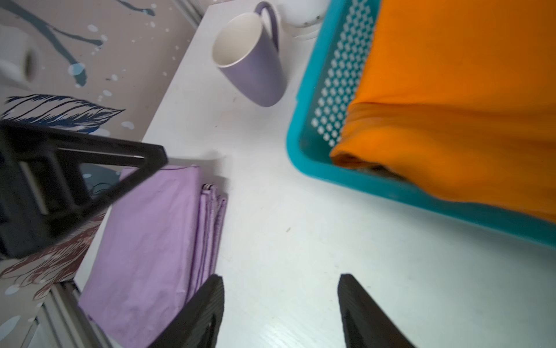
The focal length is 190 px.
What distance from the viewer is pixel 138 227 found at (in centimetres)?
34.4

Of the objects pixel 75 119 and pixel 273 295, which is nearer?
pixel 273 295

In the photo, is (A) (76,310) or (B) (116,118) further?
(B) (116,118)

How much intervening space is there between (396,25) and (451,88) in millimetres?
71

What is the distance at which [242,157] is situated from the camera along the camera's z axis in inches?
12.67

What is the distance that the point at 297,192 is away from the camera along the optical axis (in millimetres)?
267

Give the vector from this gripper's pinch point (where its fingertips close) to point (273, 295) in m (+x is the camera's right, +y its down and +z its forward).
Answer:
(-0.005, 0.090, 0.145)

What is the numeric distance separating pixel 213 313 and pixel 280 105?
0.290 meters

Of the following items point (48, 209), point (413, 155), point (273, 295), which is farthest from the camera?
point (273, 295)

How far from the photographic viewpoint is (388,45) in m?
0.178

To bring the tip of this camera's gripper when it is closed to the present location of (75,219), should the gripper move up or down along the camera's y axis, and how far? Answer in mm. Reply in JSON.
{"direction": "up", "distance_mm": 28}

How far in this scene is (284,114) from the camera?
1.033 feet

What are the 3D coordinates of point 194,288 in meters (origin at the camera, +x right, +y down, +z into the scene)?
(-0.117, 0.153, 0.277)

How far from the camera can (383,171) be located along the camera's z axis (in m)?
0.162

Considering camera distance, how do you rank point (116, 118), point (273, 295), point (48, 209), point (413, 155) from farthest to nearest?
point (116, 118) → point (273, 295) → point (413, 155) → point (48, 209)

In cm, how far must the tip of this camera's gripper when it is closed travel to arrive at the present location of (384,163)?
10.3

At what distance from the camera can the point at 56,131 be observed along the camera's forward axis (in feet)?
0.325

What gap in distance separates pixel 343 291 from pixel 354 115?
14.7cm

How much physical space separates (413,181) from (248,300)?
22.9 centimetres

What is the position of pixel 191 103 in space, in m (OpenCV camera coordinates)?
(-0.186, -0.139, 0.423)

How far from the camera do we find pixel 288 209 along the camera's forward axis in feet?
0.868

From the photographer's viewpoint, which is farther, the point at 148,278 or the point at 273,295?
the point at 148,278

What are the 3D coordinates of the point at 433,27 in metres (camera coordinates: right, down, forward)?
(0.136, -0.118, 0.169)

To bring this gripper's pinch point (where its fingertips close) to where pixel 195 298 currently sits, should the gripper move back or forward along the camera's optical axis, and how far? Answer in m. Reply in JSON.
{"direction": "back", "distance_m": 0.018}

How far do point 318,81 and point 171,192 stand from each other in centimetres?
27.5

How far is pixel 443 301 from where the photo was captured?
0.592 ft

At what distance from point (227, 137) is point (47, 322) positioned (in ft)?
1.693
